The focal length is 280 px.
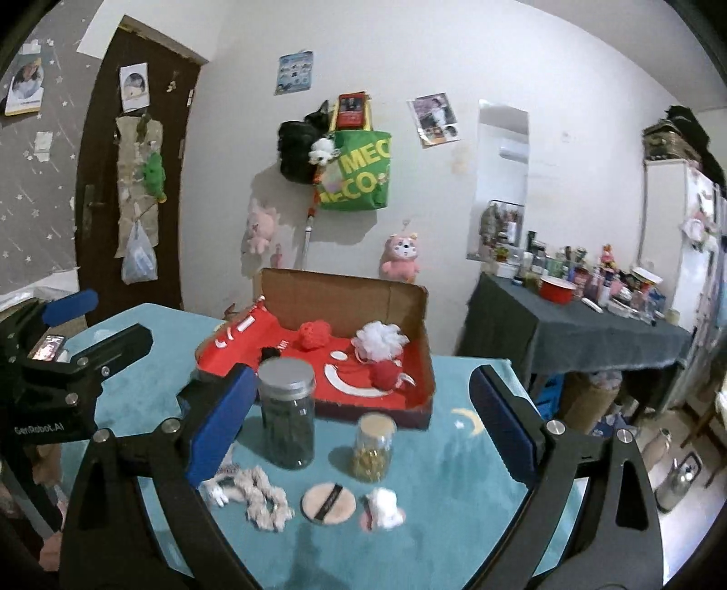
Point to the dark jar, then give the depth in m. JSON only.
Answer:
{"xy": [287, 415], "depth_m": 0.240}

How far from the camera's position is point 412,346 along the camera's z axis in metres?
0.550

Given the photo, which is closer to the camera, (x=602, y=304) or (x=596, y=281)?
(x=602, y=304)

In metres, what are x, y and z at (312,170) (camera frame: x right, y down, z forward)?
(-0.221, -0.539, 1.183)

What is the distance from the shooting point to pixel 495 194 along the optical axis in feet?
4.084

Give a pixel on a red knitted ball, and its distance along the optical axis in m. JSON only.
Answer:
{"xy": [385, 375], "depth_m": 0.427}

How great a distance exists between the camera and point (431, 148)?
48.45 inches

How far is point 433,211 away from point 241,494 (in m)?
1.346

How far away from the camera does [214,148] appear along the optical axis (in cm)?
135.8

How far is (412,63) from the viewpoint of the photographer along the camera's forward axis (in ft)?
3.617

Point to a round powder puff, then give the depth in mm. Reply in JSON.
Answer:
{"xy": [328, 503], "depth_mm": 216}

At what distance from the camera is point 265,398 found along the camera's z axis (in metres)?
0.236

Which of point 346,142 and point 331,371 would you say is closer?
point 331,371

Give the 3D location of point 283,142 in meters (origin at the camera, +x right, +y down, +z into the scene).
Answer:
(-0.344, -0.651, 1.089)

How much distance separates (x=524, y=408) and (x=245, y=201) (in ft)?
5.276

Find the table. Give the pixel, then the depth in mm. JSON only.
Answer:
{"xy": [459, 459], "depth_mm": 292}

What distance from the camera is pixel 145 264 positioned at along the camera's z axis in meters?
1.104

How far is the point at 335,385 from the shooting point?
0.431 m

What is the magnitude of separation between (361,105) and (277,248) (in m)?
0.852

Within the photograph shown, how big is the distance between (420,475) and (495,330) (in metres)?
0.912

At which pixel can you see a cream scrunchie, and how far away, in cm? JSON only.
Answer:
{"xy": [264, 493], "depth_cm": 21.0}

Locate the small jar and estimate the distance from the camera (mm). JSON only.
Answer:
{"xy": [374, 447], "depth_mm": 243}
